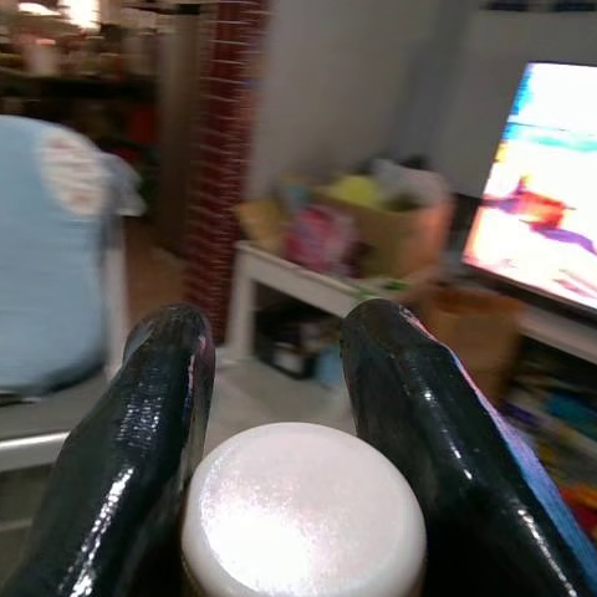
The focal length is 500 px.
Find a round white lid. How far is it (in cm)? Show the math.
Location: (302, 518)
Edges: (187, 509), (419, 509)
Size in the image = 419 − 187 = 232 px
Physical size ≈ 2.9 cm
Depth = focal length × physical size / size in the image = 500 × 2.9 / 232 = 6.2 cm
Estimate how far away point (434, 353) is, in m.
0.07
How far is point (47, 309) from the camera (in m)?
0.81
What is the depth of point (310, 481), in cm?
6.3
